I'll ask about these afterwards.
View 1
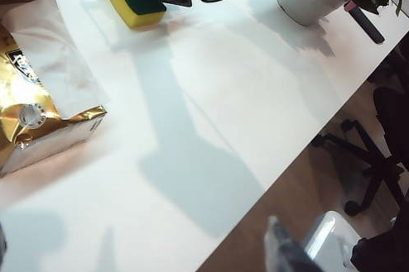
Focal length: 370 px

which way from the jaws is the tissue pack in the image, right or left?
left
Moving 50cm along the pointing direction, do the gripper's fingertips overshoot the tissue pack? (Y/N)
Y
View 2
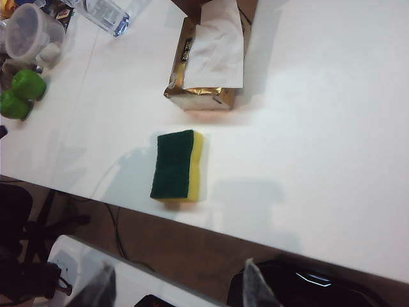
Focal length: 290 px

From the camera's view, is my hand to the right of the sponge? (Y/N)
Y
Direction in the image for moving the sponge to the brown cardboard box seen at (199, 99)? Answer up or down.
up
